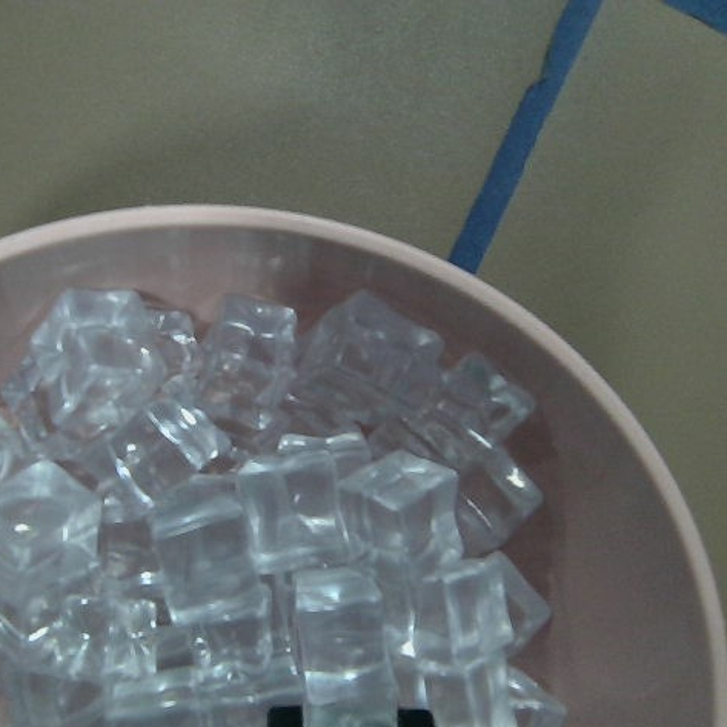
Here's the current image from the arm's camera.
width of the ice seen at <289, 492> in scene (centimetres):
2.1
